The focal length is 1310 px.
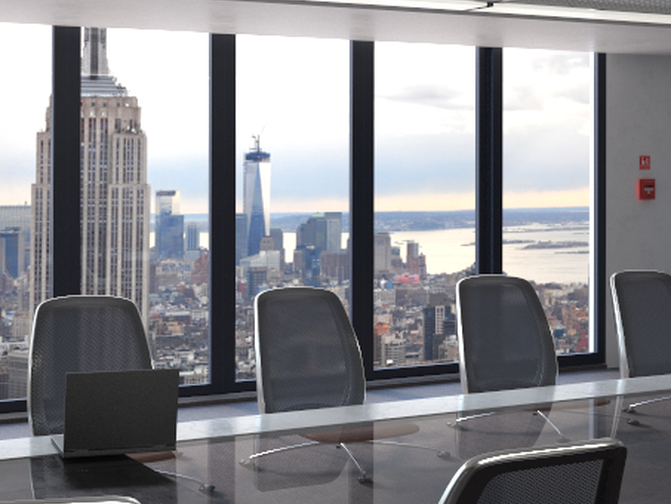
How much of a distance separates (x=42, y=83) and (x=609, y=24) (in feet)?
11.9

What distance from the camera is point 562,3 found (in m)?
5.13

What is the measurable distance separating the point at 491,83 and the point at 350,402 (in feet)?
17.3

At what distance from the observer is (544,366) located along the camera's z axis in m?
6.06

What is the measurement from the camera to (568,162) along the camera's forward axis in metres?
10.7

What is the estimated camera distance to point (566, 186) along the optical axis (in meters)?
10.7

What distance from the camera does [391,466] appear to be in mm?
4171

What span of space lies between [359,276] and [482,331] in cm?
383

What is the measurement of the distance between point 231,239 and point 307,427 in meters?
4.56

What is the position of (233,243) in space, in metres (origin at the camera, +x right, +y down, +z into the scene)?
(-0.72, -0.06, 9.19)

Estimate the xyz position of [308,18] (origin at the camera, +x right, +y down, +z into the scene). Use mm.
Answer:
(-159, -1406, 7854)

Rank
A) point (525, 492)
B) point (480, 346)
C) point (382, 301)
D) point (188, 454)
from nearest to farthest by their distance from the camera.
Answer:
point (525, 492) → point (188, 454) → point (480, 346) → point (382, 301)

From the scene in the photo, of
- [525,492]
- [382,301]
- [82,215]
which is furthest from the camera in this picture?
[382,301]

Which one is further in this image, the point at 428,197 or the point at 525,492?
the point at 428,197

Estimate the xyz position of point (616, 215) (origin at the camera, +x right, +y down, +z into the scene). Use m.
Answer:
(2.28, -0.30, 10.91)

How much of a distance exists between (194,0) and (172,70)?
2.00 meters

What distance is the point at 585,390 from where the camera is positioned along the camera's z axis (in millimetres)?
5547

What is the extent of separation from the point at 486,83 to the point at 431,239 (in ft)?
4.26

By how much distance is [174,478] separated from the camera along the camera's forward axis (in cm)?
397

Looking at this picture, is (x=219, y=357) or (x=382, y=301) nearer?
(x=219, y=357)

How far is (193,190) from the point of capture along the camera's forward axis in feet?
29.6

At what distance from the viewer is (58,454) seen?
4241 millimetres

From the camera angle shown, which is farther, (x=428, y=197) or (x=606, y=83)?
(x=606, y=83)
